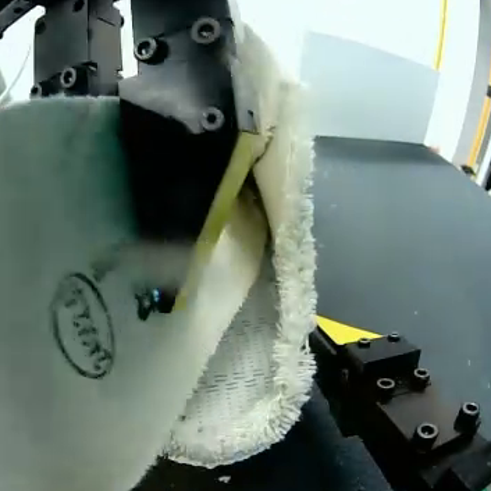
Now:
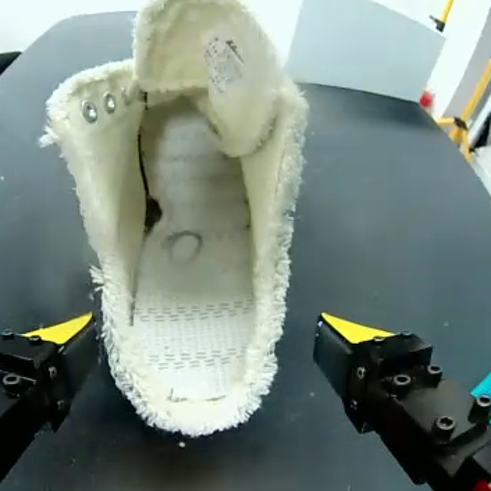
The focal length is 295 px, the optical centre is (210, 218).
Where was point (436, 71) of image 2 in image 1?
[437, 123]
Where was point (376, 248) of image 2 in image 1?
[408, 271]
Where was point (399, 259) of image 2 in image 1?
[434, 279]
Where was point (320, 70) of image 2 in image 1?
[328, 122]
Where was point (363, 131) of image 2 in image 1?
[376, 171]
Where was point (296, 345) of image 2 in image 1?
hidden
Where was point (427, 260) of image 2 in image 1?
[462, 277]
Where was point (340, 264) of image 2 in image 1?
[373, 289]
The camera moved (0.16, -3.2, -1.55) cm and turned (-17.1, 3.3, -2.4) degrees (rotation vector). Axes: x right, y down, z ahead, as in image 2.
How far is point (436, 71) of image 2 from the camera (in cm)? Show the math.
Match in image 1: (437, 123)
Lens distortion: too large to triangulate
Depth ≈ 149.0 cm
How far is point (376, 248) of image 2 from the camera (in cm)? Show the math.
Match in image 1: (408, 271)
Lens distortion: too large to triangulate
Depth ≈ 19.3 cm
